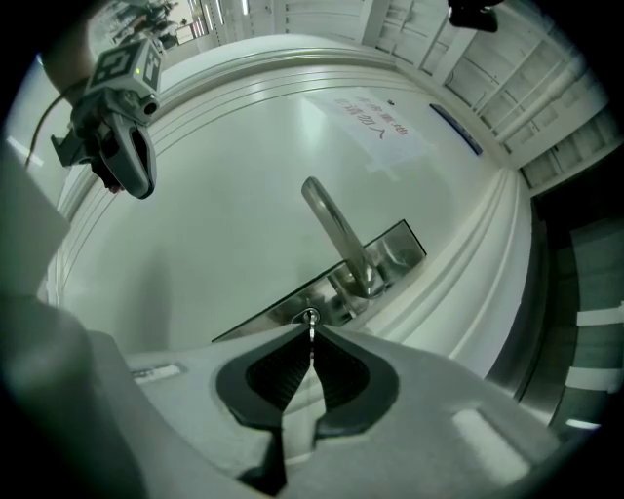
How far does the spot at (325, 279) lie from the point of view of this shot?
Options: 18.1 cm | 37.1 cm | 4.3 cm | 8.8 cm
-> 18.1 cm
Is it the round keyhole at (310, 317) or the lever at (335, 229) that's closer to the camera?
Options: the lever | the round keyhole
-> the lever
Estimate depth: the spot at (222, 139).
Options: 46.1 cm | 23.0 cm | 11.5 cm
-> 23.0 cm
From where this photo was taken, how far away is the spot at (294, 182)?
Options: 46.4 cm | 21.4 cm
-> 21.4 cm
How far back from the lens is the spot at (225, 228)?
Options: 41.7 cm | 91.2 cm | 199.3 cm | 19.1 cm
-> 19.1 cm
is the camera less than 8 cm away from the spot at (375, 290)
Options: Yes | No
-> No
